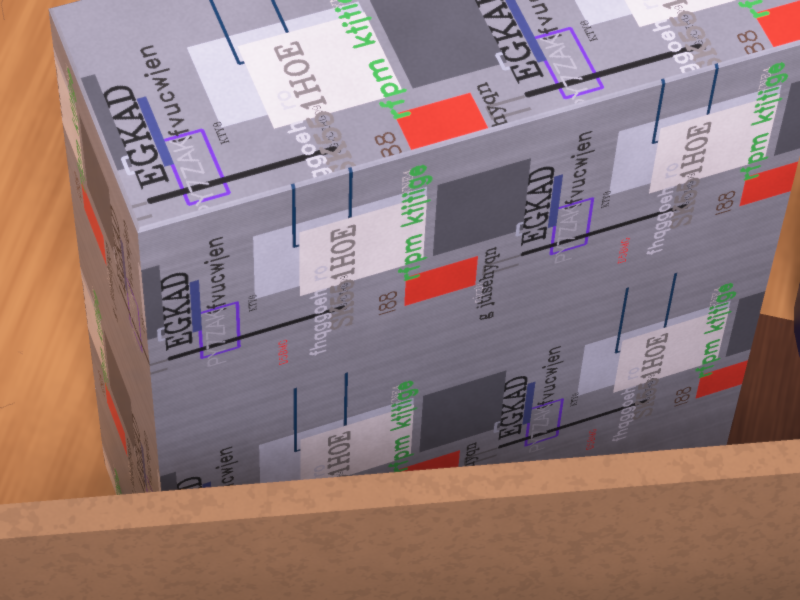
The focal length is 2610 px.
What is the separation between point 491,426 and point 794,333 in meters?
0.14

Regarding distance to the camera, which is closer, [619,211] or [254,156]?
[254,156]

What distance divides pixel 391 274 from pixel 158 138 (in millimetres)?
67

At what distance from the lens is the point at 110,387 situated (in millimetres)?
673

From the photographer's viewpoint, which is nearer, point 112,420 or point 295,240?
point 295,240

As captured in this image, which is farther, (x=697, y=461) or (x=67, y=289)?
(x=67, y=289)

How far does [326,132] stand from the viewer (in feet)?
1.84

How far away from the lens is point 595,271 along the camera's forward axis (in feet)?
2.05

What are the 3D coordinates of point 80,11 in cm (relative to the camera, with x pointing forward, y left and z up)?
(57.9, 7.1, 6.4)

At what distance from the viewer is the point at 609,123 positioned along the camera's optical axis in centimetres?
57.7

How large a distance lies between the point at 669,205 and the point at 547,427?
0.09m

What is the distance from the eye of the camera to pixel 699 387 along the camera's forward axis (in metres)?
0.69

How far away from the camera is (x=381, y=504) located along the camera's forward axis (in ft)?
1.77

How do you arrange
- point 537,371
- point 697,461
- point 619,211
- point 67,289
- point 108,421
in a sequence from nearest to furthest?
1. point 697,461
2. point 619,211
3. point 537,371
4. point 108,421
5. point 67,289

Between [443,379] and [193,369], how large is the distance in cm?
7.3

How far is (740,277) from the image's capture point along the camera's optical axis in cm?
65.4

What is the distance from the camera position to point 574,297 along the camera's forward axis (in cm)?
63.2

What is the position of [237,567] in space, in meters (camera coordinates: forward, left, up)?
(0.554, 0.034, -0.057)

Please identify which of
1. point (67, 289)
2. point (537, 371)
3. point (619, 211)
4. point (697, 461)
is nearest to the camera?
point (697, 461)

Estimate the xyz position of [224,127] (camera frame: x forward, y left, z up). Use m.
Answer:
(0.561, 0.038, 0.037)

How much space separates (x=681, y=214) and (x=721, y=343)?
6.8 cm

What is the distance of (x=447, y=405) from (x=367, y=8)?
116 mm

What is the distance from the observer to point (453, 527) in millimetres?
551
